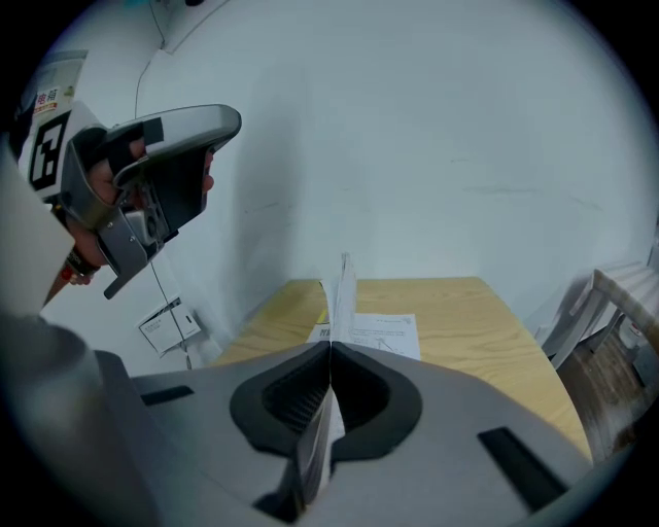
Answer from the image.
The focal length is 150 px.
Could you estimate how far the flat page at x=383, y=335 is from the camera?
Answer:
Around 24.9 cm.
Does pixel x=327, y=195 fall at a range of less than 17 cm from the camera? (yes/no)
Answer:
No.
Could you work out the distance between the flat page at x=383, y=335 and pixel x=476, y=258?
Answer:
Just about 35.5 cm.
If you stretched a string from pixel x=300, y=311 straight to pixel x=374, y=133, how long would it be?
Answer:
About 46.4 cm apart.
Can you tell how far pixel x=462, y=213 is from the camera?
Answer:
It's roughly 31.5 cm from the lens.
